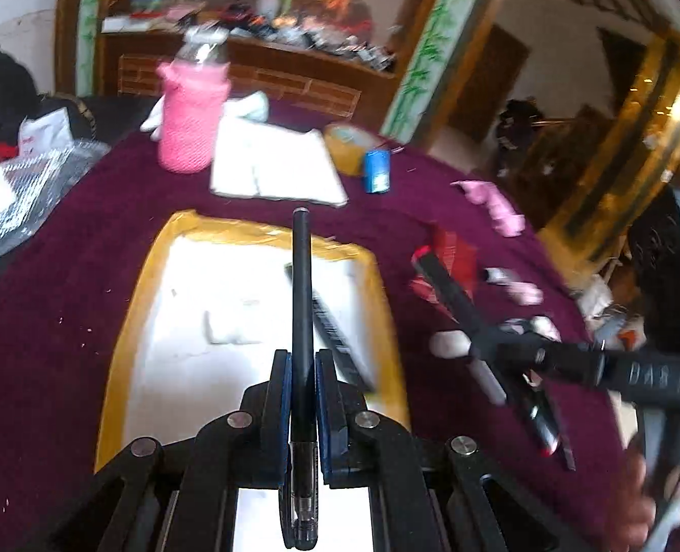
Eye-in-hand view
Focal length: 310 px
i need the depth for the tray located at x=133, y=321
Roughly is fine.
~17 cm
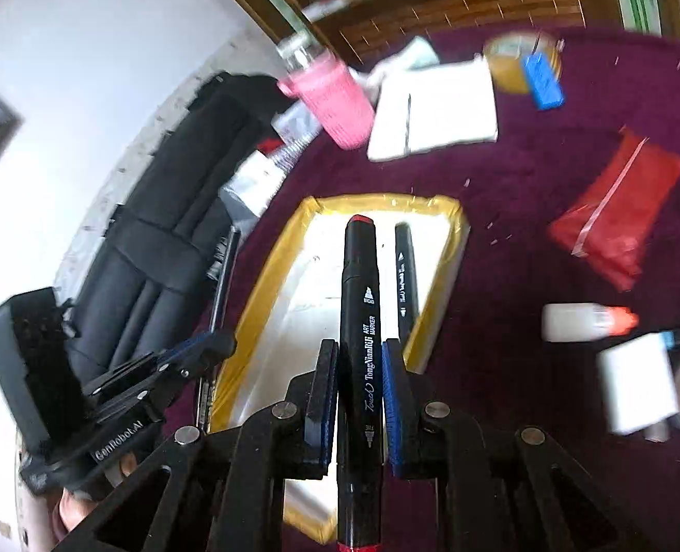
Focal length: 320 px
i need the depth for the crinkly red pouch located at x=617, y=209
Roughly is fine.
~17 cm
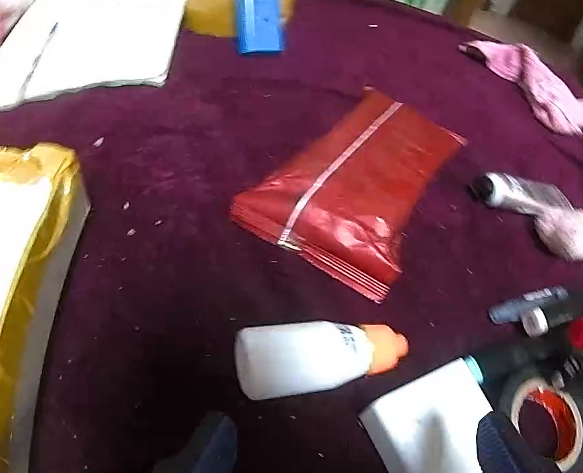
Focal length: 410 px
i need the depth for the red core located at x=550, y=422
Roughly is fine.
~16 cm
